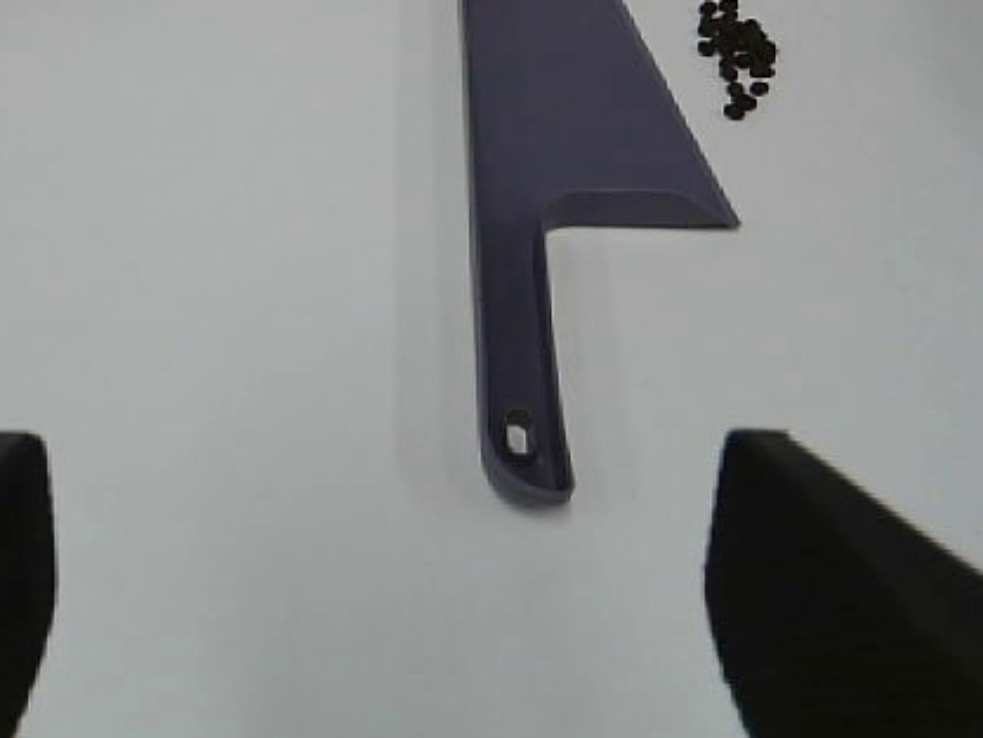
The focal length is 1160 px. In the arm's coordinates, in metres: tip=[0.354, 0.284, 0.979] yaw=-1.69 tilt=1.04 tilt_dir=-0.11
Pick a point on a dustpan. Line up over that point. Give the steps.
Dustpan: at (566, 142)
Going straight down, the gripper lands: below the image
Error right in the image ≈ 0.084 m
Error up in the image ≈ 0.285 m
Image right, in the arm's axes = (cos(yaw), sin(yaw)) = (cos(-1.69), sin(-1.69)) = (-0.119, -0.993)
Image up, in the arm's axes = (-sin(yaw), cos(yaw)) = (0.993, -0.119)
Move = error right × image right + error up × image up = 0.084 × (-0.119, -0.993) + 0.285 × (0.993, -0.119) = (0.273, -0.117) m
Goal = tip + move = (0.354, 0.284) + (0.273, -0.117) = (0.627, 0.167) m
Length of the move = √(0.273² + (-0.117)²) = 0.297 m
Lined up already (within 0.02 m)? 0.297 ≥ 0.02, so no
